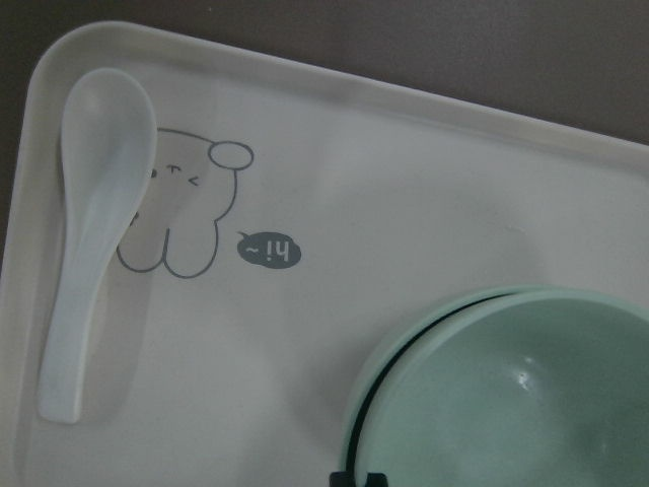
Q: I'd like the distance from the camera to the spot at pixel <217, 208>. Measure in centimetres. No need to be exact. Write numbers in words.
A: twenty-one centimetres
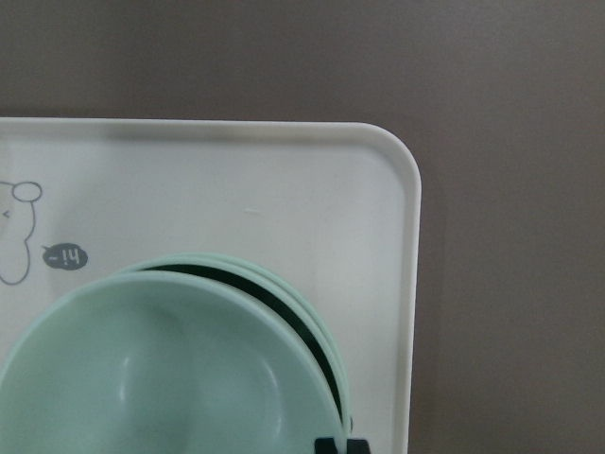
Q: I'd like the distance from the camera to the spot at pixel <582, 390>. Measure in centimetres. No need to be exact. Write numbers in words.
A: twenty-four centimetres
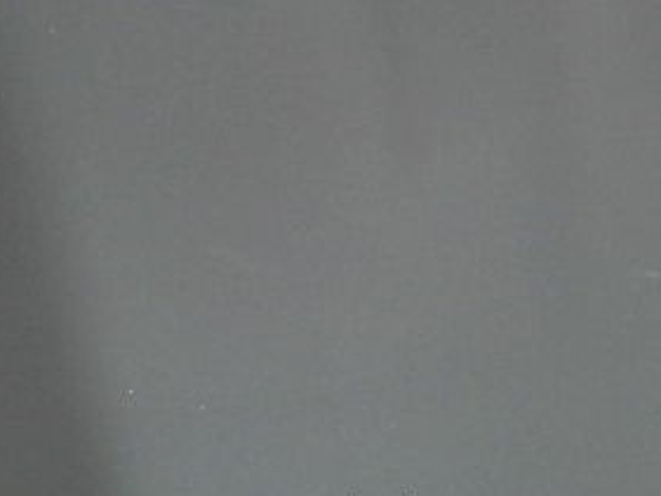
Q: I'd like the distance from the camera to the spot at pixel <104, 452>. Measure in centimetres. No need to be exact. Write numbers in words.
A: thirty-six centimetres
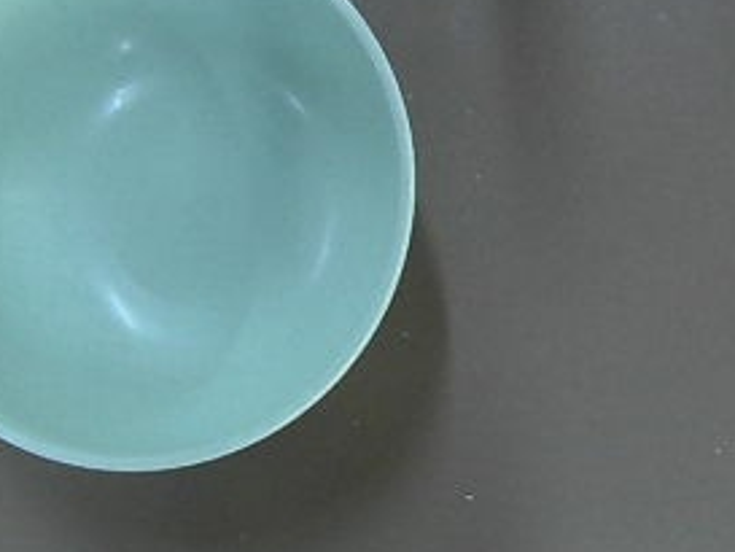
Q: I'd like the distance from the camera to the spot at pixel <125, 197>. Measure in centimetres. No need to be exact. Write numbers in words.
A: thirty-six centimetres
